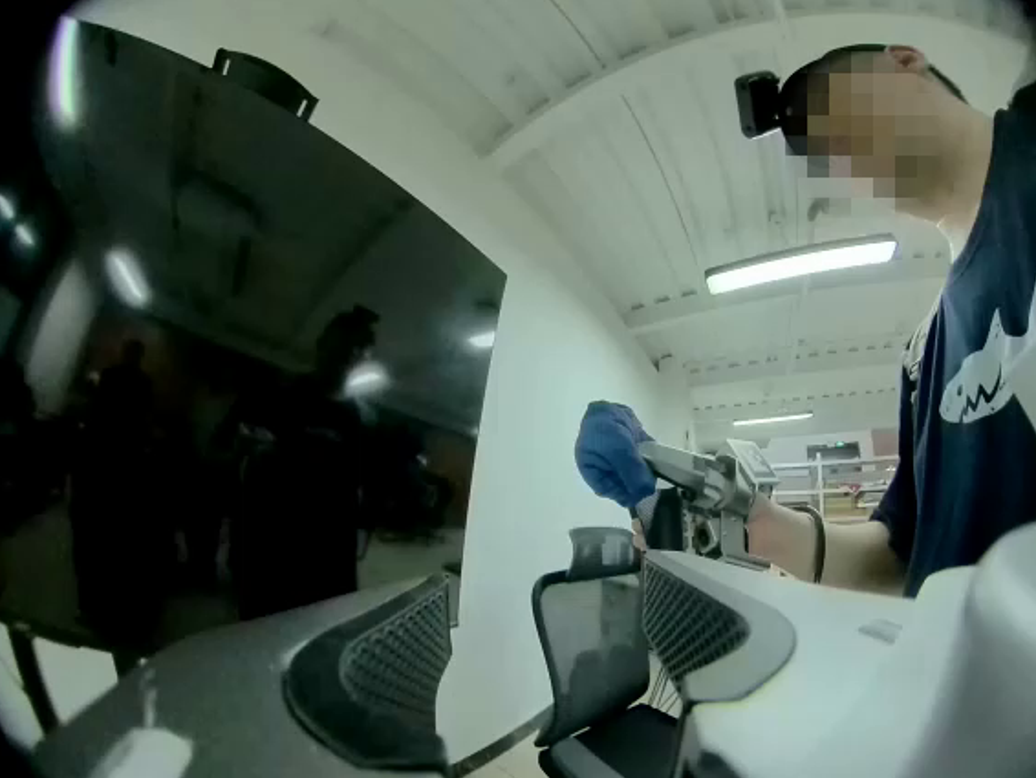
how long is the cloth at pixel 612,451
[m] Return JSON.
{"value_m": 0.109}

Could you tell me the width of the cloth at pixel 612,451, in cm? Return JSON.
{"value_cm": 6.9}

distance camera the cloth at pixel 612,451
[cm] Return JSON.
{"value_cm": 26.6}

